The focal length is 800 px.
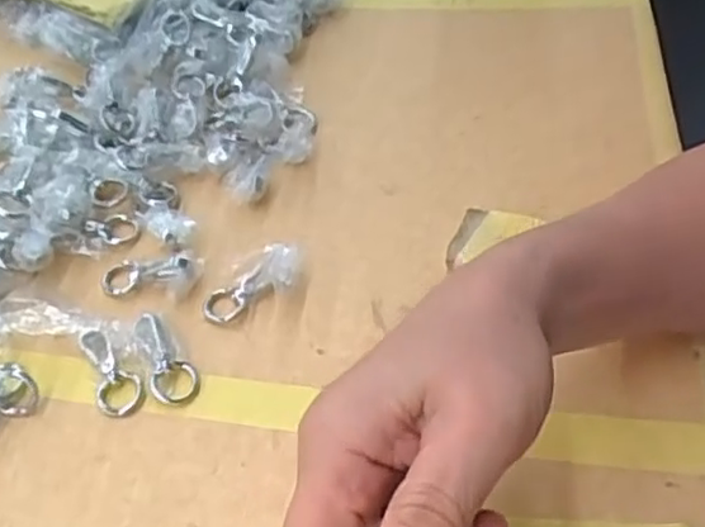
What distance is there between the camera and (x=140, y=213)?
453mm

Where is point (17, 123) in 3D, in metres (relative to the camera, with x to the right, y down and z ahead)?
(-0.198, -0.083, 0.473)

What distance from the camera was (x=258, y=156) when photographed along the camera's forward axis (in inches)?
18.51

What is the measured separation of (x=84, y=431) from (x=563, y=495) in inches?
8.52

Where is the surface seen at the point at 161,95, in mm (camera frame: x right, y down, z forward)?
(-116, -102, 487)

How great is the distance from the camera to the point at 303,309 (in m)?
0.411

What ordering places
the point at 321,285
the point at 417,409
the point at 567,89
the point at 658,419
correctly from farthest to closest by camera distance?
the point at 567,89, the point at 321,285, the point at 658,419, the point at 417,409

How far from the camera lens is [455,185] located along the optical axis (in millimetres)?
455

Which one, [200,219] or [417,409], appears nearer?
[417,409]

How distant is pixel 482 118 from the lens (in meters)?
0.494

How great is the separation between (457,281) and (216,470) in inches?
5.94

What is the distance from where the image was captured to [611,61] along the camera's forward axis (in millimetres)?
527

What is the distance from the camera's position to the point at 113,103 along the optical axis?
1.581 feet

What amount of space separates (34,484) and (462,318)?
216 millimetres

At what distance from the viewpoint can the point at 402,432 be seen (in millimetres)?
241

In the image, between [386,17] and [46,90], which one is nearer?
[46,90]

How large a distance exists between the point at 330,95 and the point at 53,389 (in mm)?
247

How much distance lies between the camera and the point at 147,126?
0.481 metres

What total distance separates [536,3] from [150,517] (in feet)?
1.440

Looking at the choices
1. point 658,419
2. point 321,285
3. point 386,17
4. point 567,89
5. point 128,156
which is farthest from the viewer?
point 386,17

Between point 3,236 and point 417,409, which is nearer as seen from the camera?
point 417,409

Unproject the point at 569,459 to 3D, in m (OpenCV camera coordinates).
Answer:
(0.094, 0.084, 0.347)

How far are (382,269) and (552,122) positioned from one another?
155mm
